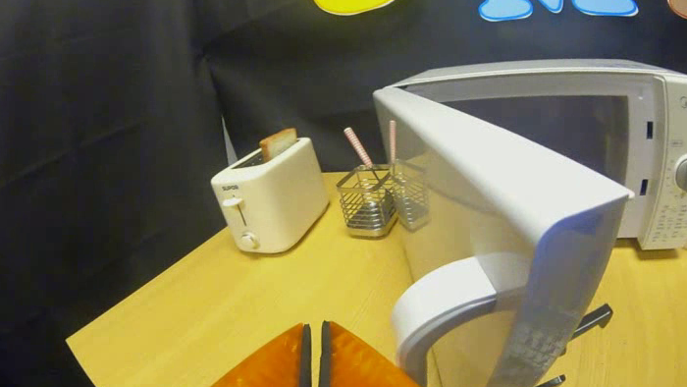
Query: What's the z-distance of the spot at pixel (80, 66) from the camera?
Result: Approximately 22.8 inches.
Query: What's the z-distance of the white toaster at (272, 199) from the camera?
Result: Approximately 18.9 inches.
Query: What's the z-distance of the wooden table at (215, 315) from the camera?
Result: Approximately 15.7 inches.
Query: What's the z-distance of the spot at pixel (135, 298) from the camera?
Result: Approximately 18.9 inches.
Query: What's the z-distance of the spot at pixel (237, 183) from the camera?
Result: Approximately 18.3 inches.
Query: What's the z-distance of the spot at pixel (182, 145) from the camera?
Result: Approximately 33.6 inches.
